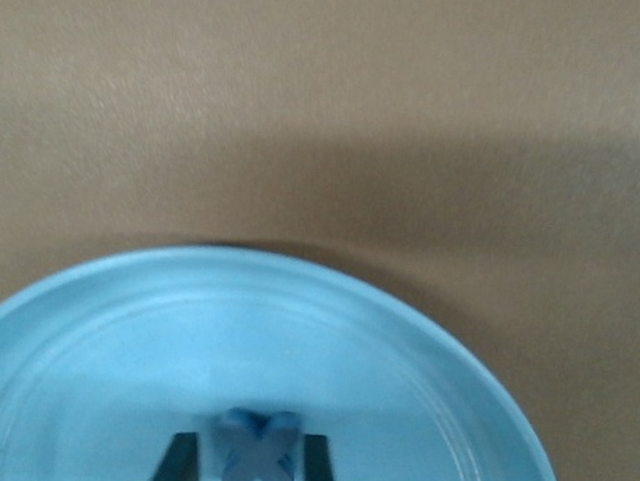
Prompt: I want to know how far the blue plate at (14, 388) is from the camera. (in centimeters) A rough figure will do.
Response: about 16 cm

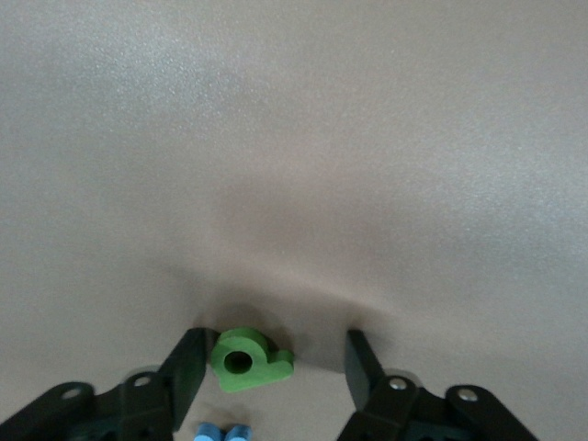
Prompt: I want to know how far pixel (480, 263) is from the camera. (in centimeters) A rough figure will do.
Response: about 14 cm

